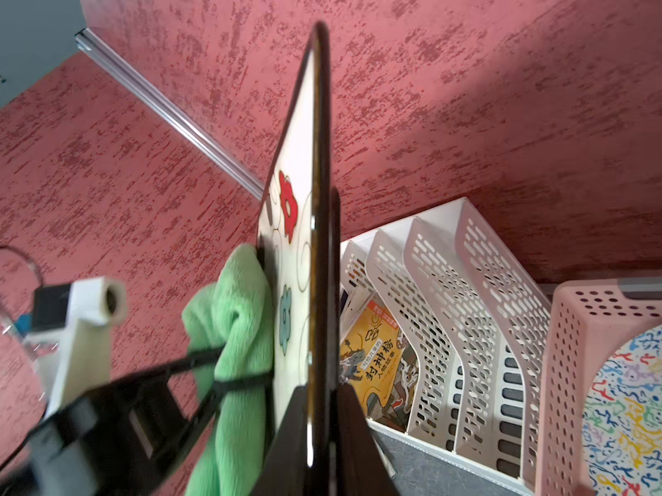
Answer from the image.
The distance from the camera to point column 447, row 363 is 54 cm.
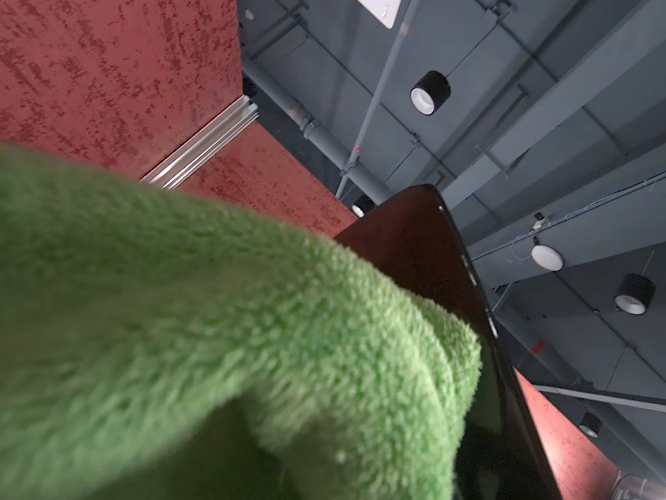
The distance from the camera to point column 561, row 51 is 216 cm.
